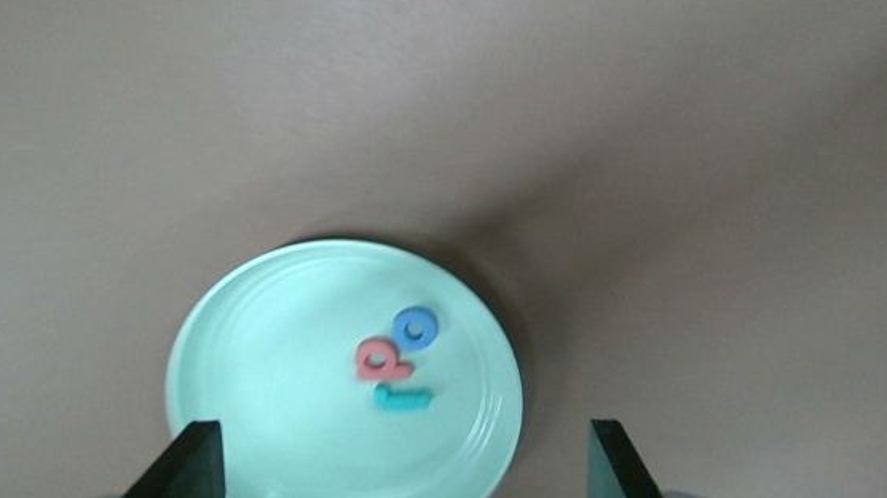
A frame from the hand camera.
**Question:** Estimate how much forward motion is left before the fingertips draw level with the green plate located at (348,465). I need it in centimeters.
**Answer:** 20 centimeters

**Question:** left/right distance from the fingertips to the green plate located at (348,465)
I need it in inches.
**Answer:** left: 2 inches

